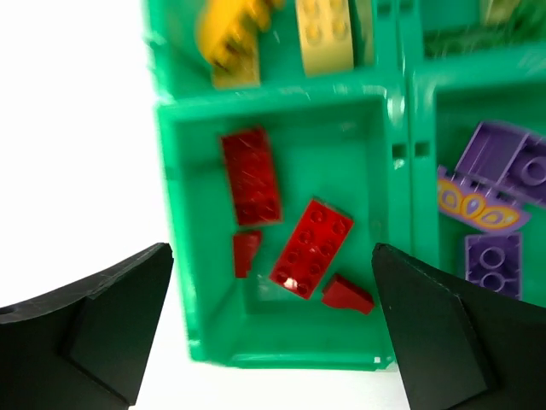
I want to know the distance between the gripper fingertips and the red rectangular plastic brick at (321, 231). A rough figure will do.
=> 3 inches
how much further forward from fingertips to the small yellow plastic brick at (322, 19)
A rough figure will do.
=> 5 inches
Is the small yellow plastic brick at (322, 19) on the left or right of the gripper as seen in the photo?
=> right
